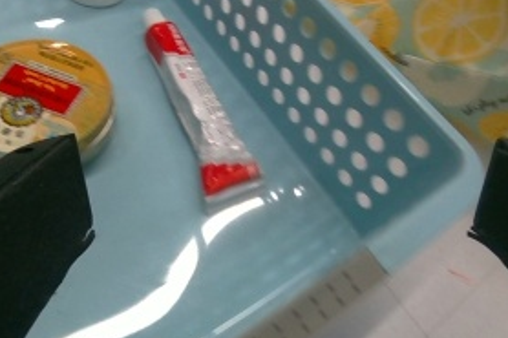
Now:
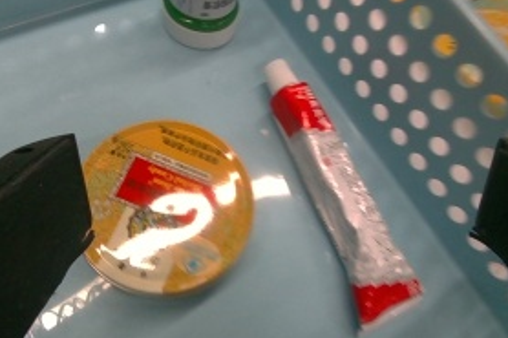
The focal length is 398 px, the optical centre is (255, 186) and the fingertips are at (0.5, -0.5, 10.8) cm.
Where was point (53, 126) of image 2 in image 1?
out of view
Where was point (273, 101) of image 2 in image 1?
[146, 37]
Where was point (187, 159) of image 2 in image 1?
[58, 66]
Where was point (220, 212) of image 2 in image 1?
[80, 103]
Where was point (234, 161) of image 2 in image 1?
[99, 69]
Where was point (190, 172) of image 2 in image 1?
[60, 75]
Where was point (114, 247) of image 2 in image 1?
out of view
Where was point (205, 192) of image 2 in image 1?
[70, 89]
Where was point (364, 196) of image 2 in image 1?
[212, 100]
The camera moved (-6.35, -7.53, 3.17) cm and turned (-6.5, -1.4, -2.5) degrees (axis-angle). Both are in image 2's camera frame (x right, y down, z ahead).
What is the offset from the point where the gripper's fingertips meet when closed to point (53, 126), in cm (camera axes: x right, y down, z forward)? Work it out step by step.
Same point in image 1: out of view, so can't triangulate
Depth ≈ 18.2 cm
Right of the camera = (x - centre x) × depth / focal length = (53 - 255) × 18.2 / 398 = -9.2 cm
Down from the camera = (y - centre y) × depth / focal length = (126 - 186) × 18.2 / 398 = -2.7 cm
Offset = (right, down, depth) - fingertips = (-9.2, -2.7, 18.2) - (0.5, -0.5, 10.8) = (-9.7, -2.2, 7.4) cm
Would closing now pinch that exact spot? no
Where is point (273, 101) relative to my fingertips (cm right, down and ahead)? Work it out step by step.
Same point in image 1: (146, 37)
Lens distortion: small
Without the rotation = (146, 37) rotated by (6.5, 1.4, 2.5) degrees = (159, -21)
Disparity in y = -21 - 101 = -122 px
Pixels from centre = -21 - 186 = -207 px
Depth = (focal length × move down - pixels from centre × move ahead) / disparity = (398 × (-7.53) - (-207) × 3.17) / (-122) = (-2996.94 - (-656.19)) / (-122) = -2340.75 / (-122) = 19.2 cm
Right of the camera = (x - centre x) × depth / focal length = (273 - 255) × 19.2 / 398 = 0.9 cm
Down from the camera = (y - centre y) × depth / focal length = (101 - 186) × 19.2 / 398 = -4.1 cm
Offset = (right, down, depth) - fingertips = (0.9, -4.1, 19.2) - (0.5, -0.5, 10.8) = (0.4, -3.6, 8.4) cm
Would closing now pinch that exact spot? no
